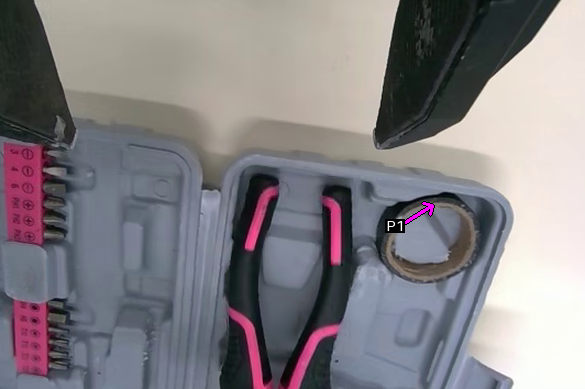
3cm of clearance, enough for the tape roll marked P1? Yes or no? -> no
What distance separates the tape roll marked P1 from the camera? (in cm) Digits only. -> 17.6
